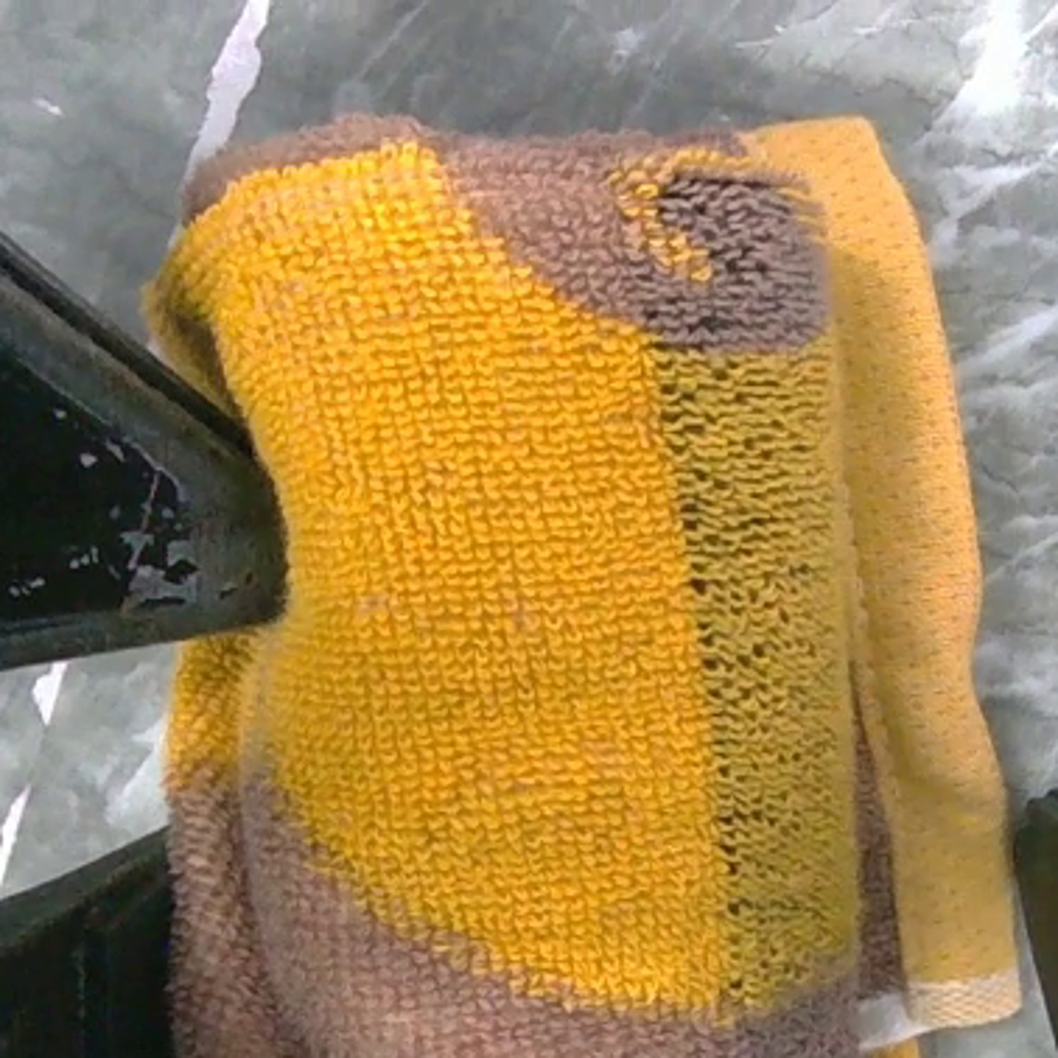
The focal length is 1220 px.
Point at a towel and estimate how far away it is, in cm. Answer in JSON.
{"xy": [591, 841], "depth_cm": 10.8}
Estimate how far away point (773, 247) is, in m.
0.110
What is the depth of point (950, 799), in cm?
14.4
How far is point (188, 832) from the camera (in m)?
0.117
